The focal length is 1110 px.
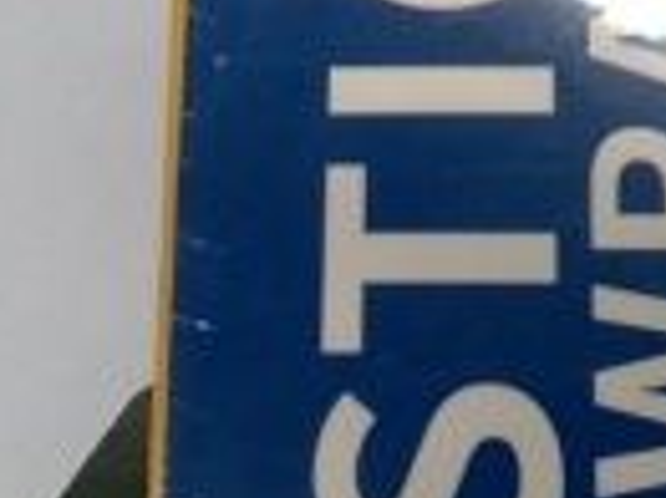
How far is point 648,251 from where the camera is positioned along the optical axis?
66 millimetres

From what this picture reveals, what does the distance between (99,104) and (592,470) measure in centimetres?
22.7

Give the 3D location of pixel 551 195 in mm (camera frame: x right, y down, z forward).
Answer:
(14, -3, 68)

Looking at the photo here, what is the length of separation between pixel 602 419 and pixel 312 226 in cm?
2.2

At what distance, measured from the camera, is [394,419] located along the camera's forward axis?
0.066 metres

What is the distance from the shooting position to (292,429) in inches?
2.63

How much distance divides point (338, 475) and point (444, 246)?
0.051 feet

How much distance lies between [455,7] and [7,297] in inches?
7.97

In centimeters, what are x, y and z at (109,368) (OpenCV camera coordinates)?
(-4.7, 2.6, 24.3)

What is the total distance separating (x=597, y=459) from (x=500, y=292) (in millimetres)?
12

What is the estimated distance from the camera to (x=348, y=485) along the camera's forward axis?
0.065m

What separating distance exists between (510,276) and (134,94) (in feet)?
0.710

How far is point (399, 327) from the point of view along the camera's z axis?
67 mm

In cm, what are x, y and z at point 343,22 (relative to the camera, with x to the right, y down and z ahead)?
(0.1, -1.5, 7.4)

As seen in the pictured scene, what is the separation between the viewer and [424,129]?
71 mm

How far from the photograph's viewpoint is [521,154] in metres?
0.069

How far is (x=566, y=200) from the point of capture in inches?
2.67

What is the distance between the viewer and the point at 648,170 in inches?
2.67
